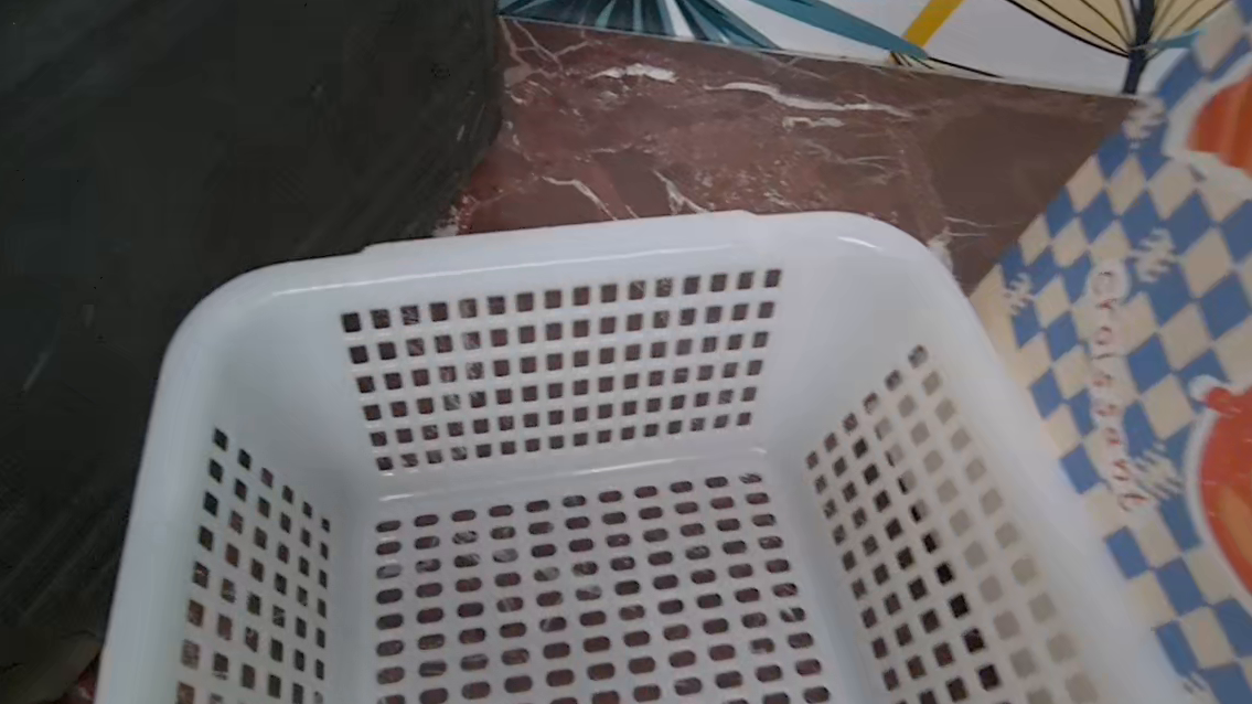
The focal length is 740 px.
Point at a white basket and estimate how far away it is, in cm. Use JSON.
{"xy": [609, 539], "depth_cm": 31.0}
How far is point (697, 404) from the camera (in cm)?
30.9
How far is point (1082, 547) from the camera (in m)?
0.210
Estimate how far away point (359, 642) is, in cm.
28.8
